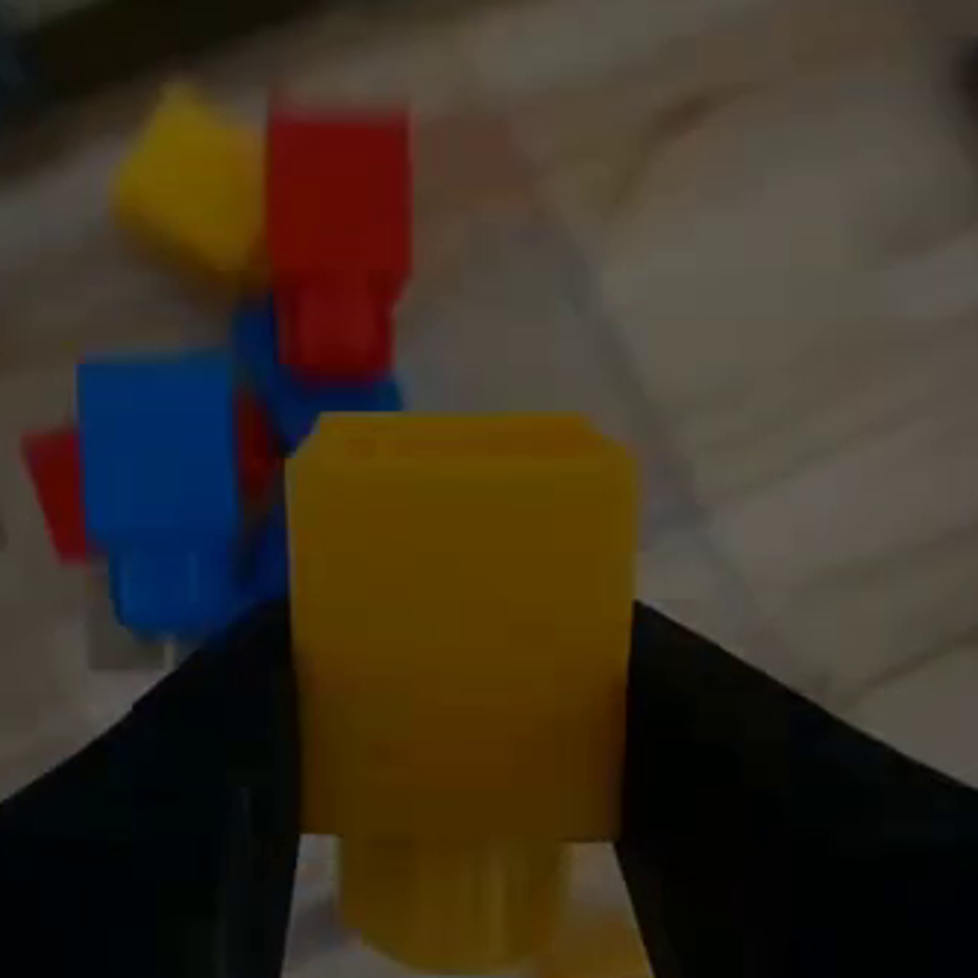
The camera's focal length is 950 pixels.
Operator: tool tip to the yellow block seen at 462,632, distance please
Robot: 0.8 in in a straight line.
